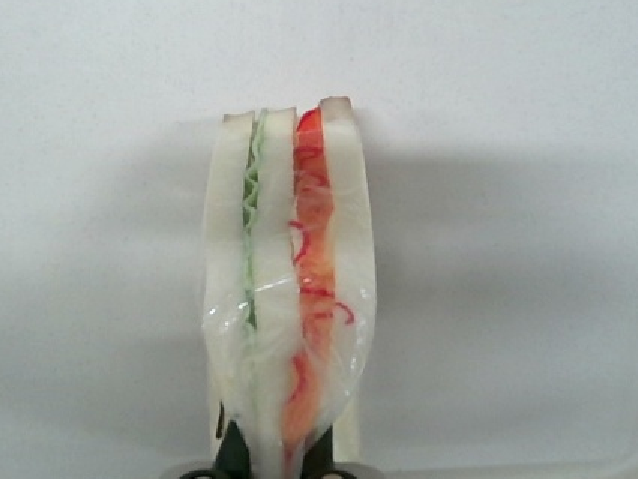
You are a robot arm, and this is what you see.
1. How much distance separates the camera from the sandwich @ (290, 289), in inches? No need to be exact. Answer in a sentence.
It's about 6 in away.
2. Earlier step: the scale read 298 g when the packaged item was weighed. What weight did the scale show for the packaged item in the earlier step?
The scale showed 298 g.
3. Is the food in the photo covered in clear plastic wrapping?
Yes, it is covered in clear plastic wrapping.
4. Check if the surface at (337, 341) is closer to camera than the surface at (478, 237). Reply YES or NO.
YES
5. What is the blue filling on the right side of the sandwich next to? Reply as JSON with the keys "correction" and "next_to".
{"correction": "The filling on the right side is orange-red, not blue.", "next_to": "white bread"}
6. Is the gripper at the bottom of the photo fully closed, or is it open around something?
Open around the item
